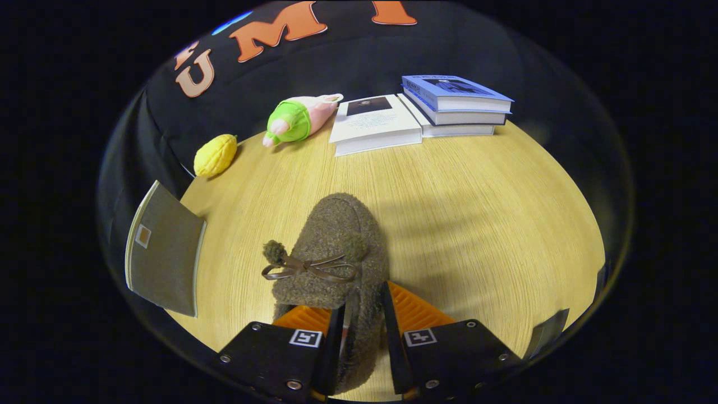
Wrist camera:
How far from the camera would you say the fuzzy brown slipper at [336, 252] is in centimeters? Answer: Roughly 13.5 cm.
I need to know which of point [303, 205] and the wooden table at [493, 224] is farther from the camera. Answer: Point [303, 205].
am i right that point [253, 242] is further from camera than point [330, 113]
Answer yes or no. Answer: No.
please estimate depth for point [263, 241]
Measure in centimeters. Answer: Roughly 23.6 cm.
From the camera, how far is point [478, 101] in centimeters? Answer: Roughly 20.4 cm.
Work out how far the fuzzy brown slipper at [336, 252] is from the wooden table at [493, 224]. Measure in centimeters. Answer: Roughly 17.2 cm.
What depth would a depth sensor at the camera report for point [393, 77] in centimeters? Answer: Roughly 46.2 cm.
